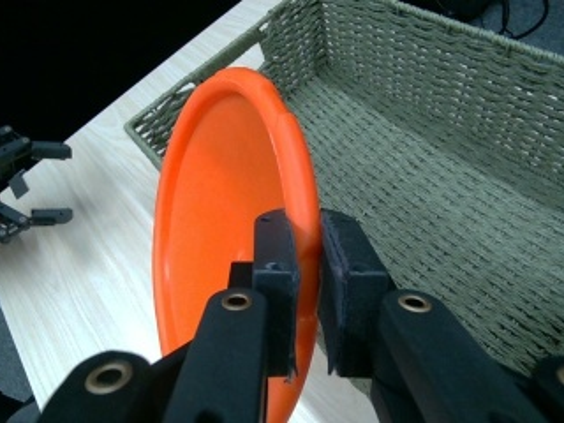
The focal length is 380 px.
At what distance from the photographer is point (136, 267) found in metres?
0.424

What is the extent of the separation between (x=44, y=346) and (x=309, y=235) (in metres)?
0.433

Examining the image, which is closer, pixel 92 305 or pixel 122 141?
pixel 92 305

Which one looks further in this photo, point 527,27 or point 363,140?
point 527,27

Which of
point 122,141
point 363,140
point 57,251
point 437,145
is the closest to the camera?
point 437,145

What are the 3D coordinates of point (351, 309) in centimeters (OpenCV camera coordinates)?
(1.3, 1.9, 7.5)

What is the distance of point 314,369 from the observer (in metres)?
0.330

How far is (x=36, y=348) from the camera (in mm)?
405

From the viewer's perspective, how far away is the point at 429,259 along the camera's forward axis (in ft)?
1.144

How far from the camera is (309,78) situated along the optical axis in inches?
19.31

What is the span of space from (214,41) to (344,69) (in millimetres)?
225

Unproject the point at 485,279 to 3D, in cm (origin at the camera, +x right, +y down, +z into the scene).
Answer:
(17.2, 5.8, 33.1)

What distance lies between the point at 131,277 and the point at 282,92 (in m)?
0.284

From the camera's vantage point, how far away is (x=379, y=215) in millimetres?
381

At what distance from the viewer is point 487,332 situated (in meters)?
0.311

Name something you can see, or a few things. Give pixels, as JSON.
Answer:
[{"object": "plate", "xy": [230, 203]}]

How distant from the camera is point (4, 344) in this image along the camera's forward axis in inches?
47.13
